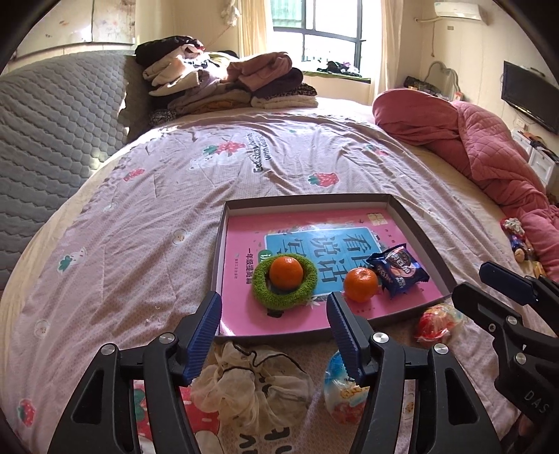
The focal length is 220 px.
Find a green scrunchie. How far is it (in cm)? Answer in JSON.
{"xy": [270, 300], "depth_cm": 22.3}
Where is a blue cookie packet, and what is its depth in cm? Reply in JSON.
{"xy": [398, 271], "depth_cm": 23.1}
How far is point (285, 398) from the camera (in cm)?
13.9
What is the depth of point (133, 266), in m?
0.26
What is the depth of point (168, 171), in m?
0.47
